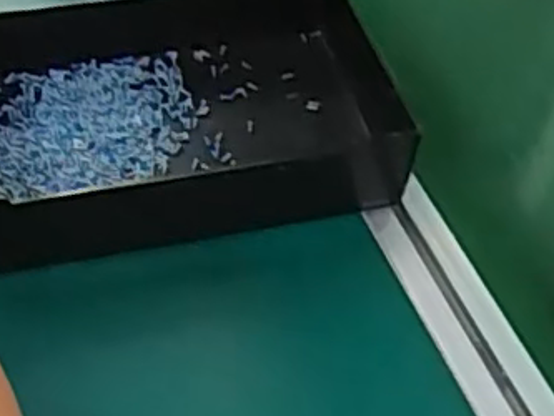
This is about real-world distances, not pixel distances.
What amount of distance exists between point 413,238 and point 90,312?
0.186 m

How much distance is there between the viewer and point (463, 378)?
0.482 m

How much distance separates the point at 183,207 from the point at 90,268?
58mm

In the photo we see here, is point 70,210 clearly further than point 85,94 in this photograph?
No

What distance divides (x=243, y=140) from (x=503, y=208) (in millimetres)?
809

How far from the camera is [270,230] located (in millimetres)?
524

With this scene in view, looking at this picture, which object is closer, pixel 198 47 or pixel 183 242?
pixel 183 242

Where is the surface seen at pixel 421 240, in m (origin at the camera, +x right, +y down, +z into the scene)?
(0.081, 0.018, 0.544)

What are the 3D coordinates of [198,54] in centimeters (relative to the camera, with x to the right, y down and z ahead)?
(-5.0, -9.7, 60.8)

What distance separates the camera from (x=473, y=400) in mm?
476

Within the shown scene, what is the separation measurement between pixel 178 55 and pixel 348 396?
0.812 feet

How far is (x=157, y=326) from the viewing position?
0.489 metres

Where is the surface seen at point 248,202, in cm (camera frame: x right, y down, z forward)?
(-1.5, -0.3, 50.6)

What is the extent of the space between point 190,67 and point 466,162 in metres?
0.808

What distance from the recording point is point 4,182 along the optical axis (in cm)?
52.5

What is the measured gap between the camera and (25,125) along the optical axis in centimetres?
55.4

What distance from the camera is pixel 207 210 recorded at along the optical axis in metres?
0.502

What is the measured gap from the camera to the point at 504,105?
1.639m

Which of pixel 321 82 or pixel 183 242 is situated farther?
pixel 321 82

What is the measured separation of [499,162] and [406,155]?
0.851 m

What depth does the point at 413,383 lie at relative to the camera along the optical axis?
1.591 ft
